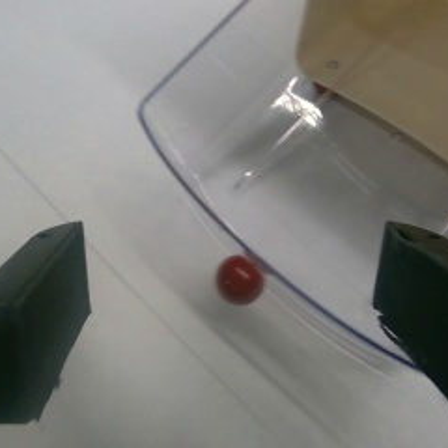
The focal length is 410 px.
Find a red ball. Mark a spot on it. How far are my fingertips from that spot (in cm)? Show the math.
Where the fingertips would meet: at (227, 247), depth ≈ 11.2 cm
Red ball: at (238, 277), depth ≈ 13.5 cm
Ahead = object depth - fingertip depth = 13.5 - 11.2 = 2.3 cm
Right of the fingertips ≈ 0.5 cm
Down from the fingertips ≈ 1.1 cm
Distance = √(ahead² + right² + down²) = √(2.3² + 0.5² + 1.1²) = 2.6 cm
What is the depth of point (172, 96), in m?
0.219
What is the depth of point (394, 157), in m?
0.192
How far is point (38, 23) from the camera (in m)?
0.256
